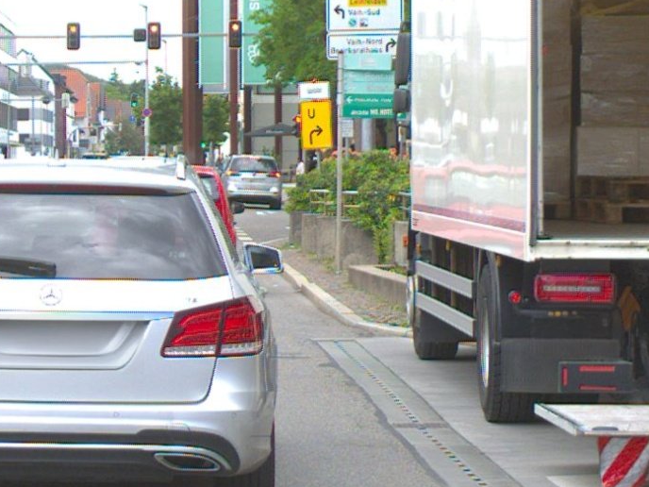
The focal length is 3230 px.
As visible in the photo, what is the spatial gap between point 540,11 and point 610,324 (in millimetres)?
1714

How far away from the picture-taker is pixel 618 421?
49.2 feet

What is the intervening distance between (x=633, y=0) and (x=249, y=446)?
9.66 metres

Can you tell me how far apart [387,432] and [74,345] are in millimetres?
5989

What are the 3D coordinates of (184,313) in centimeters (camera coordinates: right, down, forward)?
(-53, 27, 1227)

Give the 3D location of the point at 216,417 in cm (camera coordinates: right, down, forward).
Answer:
(-41, 66, 1229)

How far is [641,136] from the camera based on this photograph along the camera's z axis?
814 inches

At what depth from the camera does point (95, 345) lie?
12.3m

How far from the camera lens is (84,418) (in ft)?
40.0

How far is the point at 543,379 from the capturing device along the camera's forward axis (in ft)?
58.9

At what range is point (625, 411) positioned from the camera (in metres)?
15.6

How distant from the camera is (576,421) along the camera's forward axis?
15.4 metres

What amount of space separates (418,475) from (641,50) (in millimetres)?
5757

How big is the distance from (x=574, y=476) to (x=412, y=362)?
29.5 ft

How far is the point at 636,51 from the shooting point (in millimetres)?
20661

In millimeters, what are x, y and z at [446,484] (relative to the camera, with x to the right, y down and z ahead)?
(570, 1121, 15207)

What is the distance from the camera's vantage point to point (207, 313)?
484 inches
